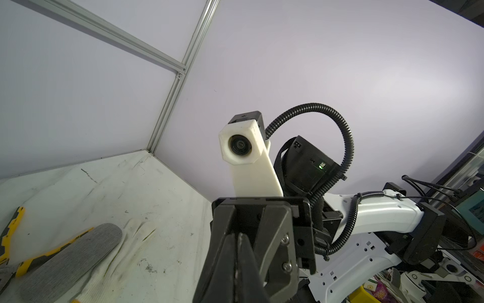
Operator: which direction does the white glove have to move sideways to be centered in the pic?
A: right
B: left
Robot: A
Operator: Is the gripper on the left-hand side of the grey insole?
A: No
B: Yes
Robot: A
